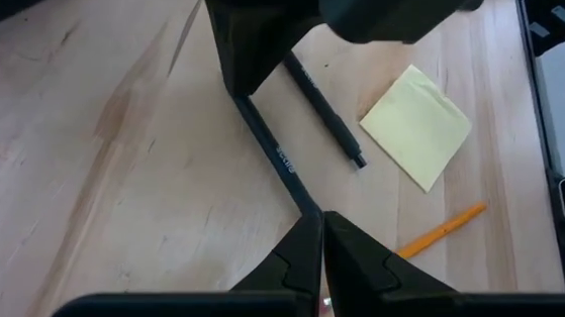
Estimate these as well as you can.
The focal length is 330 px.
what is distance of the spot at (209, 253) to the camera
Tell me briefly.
The estimated depth of the spot at (209, 253) from the camera is 17.4 centimeters.
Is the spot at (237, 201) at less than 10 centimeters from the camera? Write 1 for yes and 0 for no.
0
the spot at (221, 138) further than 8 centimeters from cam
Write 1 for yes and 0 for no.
1
